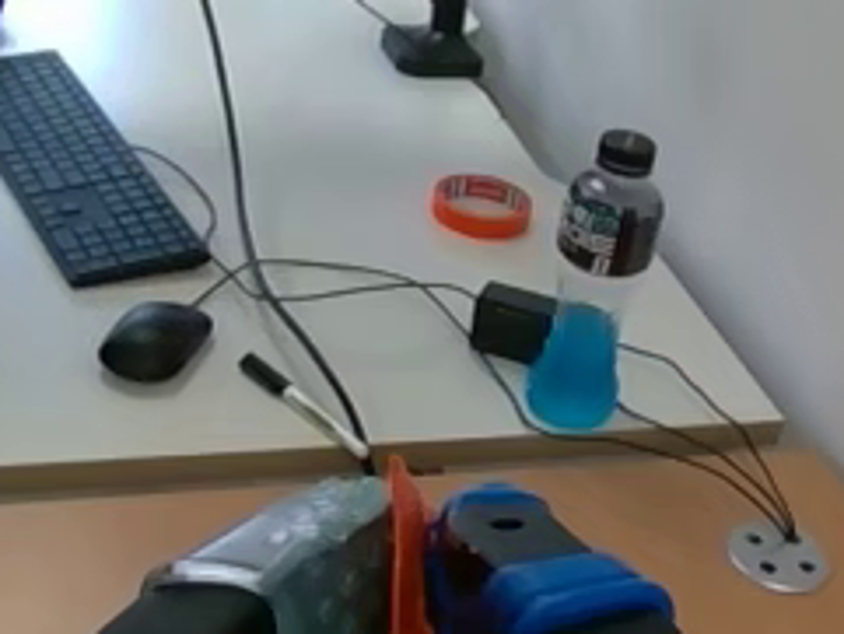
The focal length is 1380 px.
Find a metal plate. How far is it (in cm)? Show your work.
Pixel: (789, 565)
Opposite edges: (731, 549), (830, 569)
Size in pixels = √((830 - 731)² + (569 - 549)²) = 101 px
Real size ≈ 7.2 cm
Depth = focal length · real size / size in pixels = 1380 · 7.2 / 101 = 98.4 cm
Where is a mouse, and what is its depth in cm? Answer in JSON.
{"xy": [159, 338], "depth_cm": 98.5}
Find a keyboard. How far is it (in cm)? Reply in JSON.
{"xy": [82, 180], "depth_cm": 115.8}
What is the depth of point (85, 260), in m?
1.06
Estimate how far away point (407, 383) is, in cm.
103.2
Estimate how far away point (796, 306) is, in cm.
110.2
